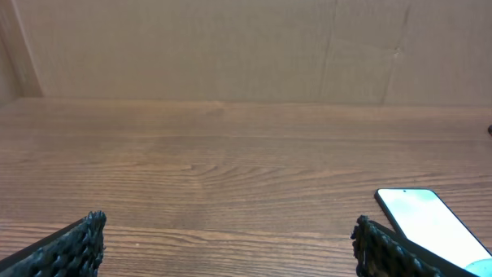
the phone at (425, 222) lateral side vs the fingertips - Right.
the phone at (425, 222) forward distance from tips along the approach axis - 15 cm.
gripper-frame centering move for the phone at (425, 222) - Right: 22 cm, then down: 15 cm.
